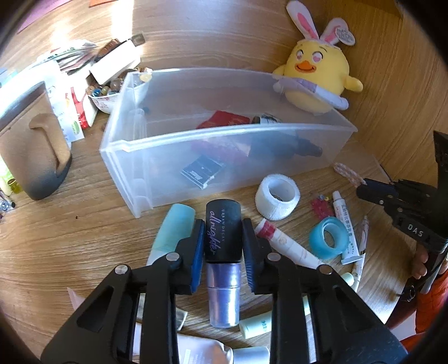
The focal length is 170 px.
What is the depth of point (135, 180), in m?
0.106
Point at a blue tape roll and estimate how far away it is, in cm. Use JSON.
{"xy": [330, 224], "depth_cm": 14.0}
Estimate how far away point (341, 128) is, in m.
0.148
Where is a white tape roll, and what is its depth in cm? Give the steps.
Pixel: (282, 202)
Edge pixels: (258, 188), (295, 207)
Span in pixels = √((295 - 258)² + (207 - 188)²) = 42 px
Real span ≈ 3.7 cm
Distance = focal length × real span / span in pixels = 170 × 3.7 / 42 = 15.0 cm
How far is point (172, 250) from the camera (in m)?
0.111
